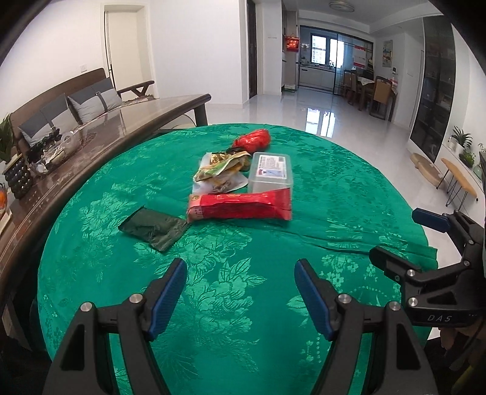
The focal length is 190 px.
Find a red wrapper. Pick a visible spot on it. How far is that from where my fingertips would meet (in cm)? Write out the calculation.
Where the fingertips would meet: at (239, 258), depth ≈ 13.1 cm
Red wrapper: at (270, 203), depth ≈ 21.1 cm
Ahead = object depth − fingertip depth = 21.1 − 13.1 = 8.0 cm
Right of the fingertips ≈ 3.5 cm
Down from the fingertips ≈ -4.2 cm
Distance = √(ahead² + right² + down²) = √(8.0² + 3.5² + (-4.2)²) = 9.7 cm
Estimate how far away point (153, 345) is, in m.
0.124
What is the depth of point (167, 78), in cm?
220.5
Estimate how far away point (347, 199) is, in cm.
25.1
